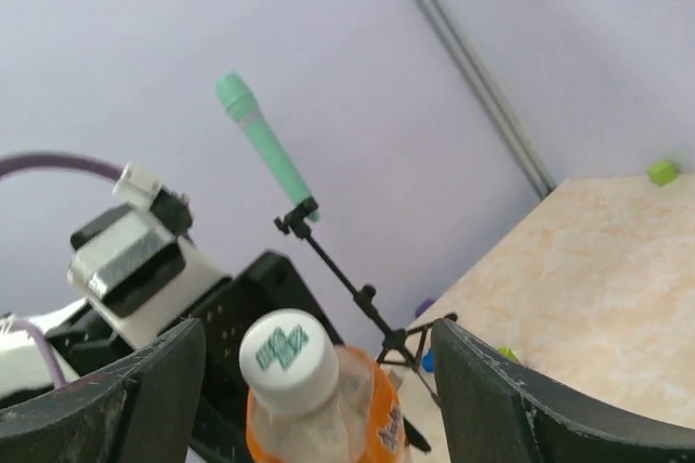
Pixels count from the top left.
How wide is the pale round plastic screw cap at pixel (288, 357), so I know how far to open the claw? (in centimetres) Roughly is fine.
3 centimeters

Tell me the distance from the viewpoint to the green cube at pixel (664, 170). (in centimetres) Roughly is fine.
68 centimeters

